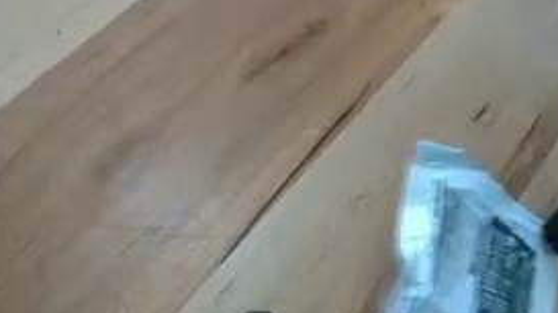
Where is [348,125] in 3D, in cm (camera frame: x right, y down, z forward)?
(1.5, -0.6, 13.9)

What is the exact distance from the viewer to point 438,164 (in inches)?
5.80

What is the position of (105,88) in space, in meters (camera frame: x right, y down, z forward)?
(-0.030, -0.011, 0.118)

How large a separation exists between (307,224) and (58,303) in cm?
4.8

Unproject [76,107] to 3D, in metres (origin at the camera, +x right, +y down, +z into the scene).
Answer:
(-0.034, -0.008, 0.115)

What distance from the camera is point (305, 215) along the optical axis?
13.0 centimetres

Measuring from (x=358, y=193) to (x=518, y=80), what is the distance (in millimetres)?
60

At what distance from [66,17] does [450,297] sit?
0.303ft

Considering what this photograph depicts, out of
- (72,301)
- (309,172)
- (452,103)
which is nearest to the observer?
(72,301)

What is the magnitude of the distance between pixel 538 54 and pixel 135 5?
0.343 feet

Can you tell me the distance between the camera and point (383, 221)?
138mm

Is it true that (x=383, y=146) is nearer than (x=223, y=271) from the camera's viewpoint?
No

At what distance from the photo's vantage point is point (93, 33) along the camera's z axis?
4.70 inches

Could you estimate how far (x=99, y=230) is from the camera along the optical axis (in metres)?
0.111

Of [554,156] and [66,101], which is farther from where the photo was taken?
[554,156]

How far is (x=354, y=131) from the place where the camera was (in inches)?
5.51

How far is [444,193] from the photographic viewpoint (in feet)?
0.475

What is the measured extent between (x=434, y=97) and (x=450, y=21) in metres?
0.021

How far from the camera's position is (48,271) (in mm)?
106

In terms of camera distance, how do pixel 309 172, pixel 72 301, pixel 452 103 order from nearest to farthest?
1. pixel 72 301
2. pixel 309 172
3. pixel 452 103

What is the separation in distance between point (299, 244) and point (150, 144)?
34 mm

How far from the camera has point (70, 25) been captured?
0.118 metres
